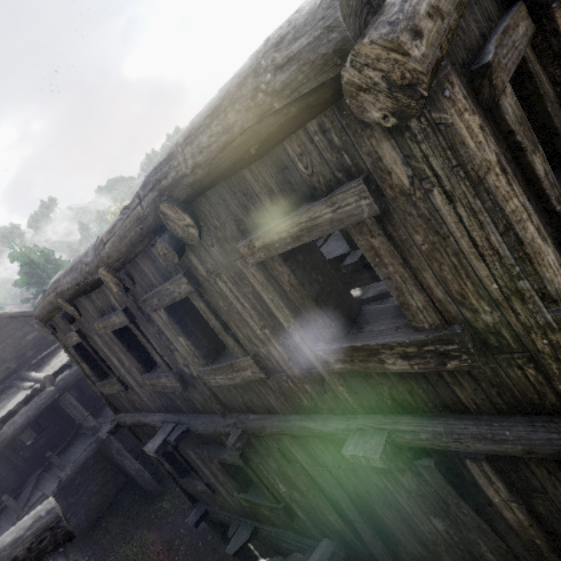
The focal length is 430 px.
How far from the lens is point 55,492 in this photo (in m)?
13.3

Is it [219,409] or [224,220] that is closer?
[224,220]

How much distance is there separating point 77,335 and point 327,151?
665cm

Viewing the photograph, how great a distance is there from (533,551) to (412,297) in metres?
2.74

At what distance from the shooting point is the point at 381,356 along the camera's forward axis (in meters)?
3.22

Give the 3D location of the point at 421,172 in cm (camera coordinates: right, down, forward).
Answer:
(76, -58, 226)

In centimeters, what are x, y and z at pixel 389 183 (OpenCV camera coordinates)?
(63, -56, 242)

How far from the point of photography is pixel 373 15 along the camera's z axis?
2.19 metres

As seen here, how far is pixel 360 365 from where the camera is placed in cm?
346

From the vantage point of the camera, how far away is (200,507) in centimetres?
973

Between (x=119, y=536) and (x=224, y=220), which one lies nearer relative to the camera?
(x=224, y=220)

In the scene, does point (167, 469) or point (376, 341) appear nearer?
point (376, 341)

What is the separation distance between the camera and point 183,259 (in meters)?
4.24

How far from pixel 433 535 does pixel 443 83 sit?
4.50 metres

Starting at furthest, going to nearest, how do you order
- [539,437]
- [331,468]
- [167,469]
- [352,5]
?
[167,469] → [331,468] → [539,437] → [352,5]

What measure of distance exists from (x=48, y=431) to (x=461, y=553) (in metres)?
15.8

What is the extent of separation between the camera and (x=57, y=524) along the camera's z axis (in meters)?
3.96

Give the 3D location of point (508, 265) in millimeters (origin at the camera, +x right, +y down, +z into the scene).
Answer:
(1236, -81, 2280)

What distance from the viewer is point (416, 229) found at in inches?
97.9

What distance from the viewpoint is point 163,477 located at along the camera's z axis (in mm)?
16200

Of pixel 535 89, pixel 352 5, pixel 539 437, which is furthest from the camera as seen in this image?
pixel 535 89

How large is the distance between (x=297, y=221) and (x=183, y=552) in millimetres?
13666

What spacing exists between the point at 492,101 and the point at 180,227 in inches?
102
